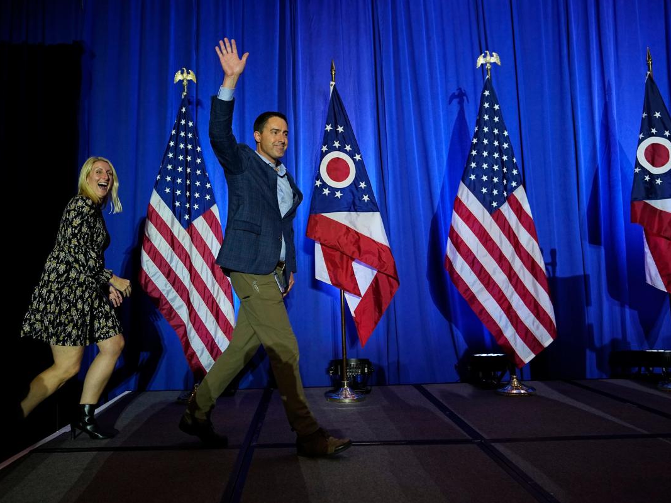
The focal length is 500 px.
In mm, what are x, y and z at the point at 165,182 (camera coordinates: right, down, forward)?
(-1311, -536, 3838)

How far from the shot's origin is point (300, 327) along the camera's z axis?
4.26 metres

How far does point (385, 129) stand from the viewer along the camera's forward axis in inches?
174

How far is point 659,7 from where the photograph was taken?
4.76 m

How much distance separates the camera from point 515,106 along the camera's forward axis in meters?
4.56

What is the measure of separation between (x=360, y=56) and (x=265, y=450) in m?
3.49

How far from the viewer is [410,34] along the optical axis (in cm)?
459

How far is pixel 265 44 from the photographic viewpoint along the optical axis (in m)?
4.52

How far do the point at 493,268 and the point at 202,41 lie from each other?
10.4 feet

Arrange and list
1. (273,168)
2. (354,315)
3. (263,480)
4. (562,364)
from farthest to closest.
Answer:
(562,364)
(354,315)
(273,168)
(263,480)

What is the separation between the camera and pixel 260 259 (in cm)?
226

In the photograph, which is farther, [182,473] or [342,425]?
[342,425]

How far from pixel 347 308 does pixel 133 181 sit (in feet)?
7.07

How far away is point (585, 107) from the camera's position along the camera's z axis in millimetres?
4594

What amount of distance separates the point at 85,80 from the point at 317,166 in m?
2.20

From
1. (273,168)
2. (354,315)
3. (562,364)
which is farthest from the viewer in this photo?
(562,364)

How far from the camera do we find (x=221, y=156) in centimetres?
219

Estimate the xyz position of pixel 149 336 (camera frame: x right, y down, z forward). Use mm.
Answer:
(-1568, 712, 4187)

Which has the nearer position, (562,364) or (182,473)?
(182,473)

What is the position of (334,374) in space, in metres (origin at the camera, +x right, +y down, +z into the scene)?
(-0.01, 0.98, 4.03)

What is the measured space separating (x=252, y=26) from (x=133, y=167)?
1666 mm

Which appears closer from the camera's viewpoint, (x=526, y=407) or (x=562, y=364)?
(x=526, y=407)

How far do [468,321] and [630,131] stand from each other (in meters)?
2.27
